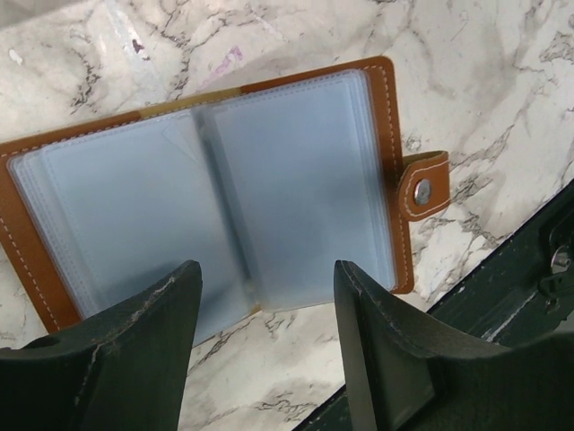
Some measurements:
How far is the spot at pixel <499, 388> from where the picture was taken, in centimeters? approx. 4.4 centimeters
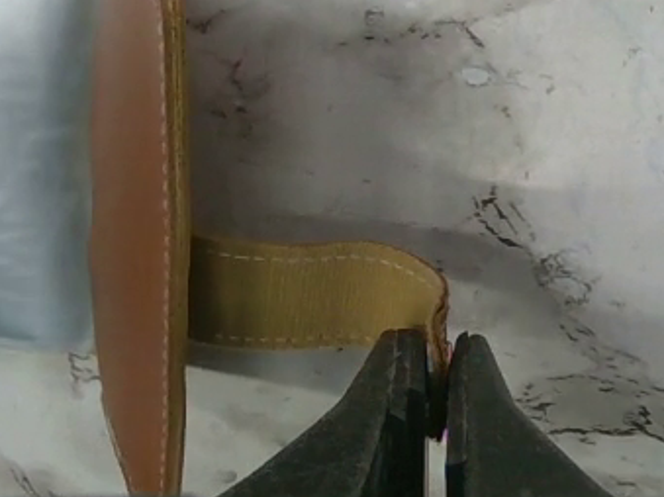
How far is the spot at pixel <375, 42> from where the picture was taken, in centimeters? approx. 16.7 centimeters
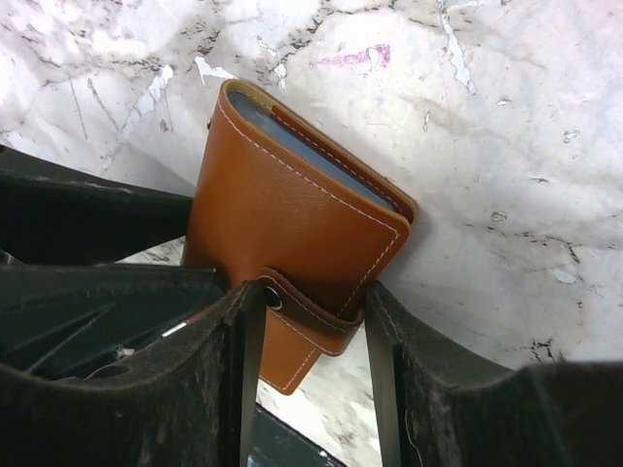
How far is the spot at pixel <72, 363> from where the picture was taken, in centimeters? approx. 14.9 centimeters
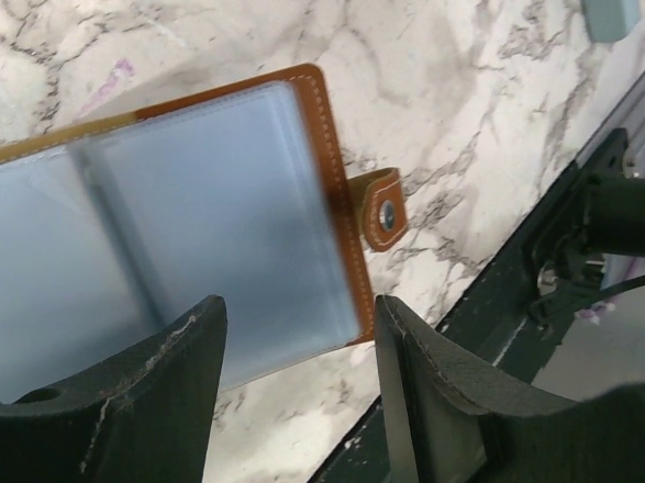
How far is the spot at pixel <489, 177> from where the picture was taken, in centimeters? approx. 30.3 centimeters
